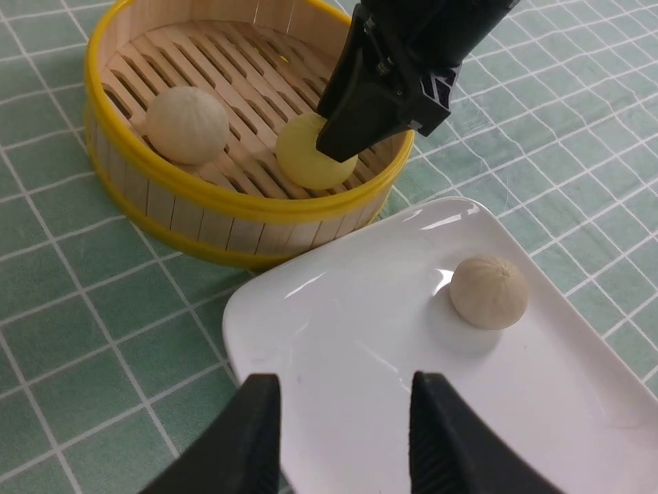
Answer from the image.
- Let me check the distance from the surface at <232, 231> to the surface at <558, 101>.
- 0.399 meters
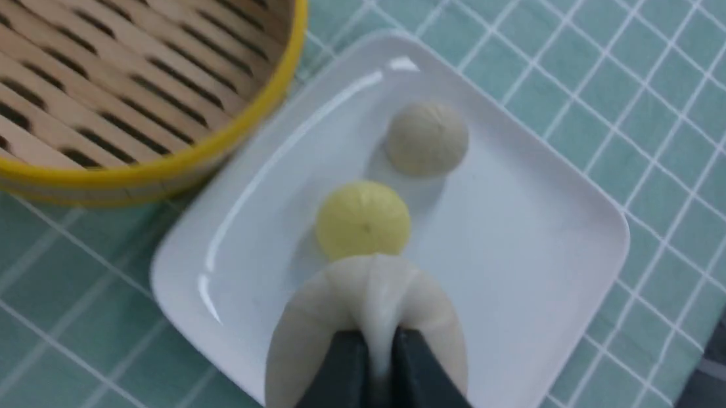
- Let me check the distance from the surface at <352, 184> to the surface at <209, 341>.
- 0.118 meters
